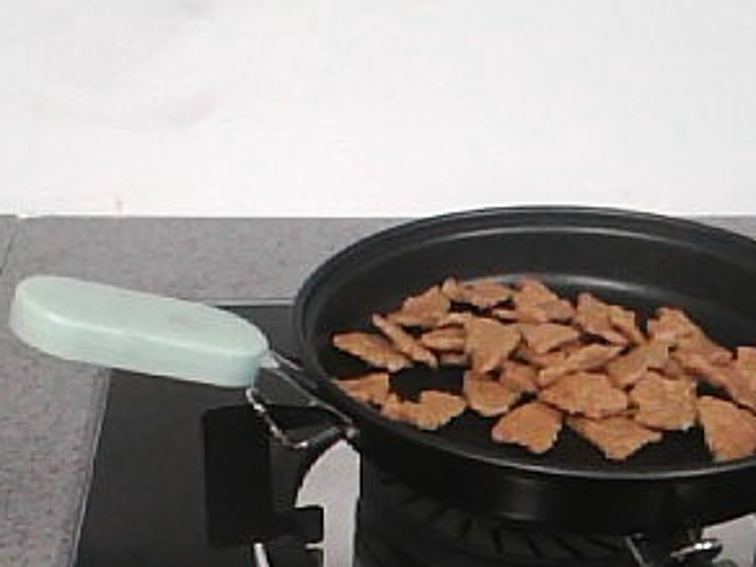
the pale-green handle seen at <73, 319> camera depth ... 30cm
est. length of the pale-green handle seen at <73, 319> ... 6cm
